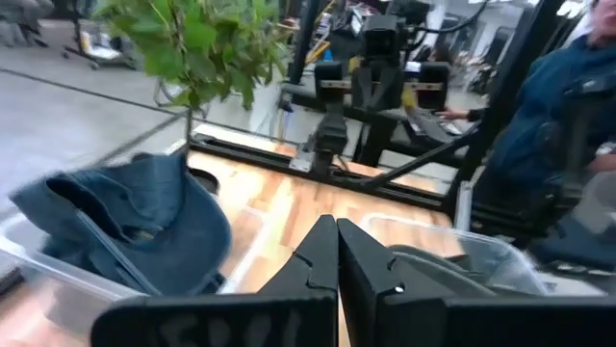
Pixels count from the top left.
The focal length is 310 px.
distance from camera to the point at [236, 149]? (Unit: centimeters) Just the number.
75

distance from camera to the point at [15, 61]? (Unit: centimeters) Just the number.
311

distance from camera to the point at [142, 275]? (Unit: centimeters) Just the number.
30

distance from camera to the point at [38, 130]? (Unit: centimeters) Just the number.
220

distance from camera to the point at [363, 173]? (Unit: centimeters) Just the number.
75

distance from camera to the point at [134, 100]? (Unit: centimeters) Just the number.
278

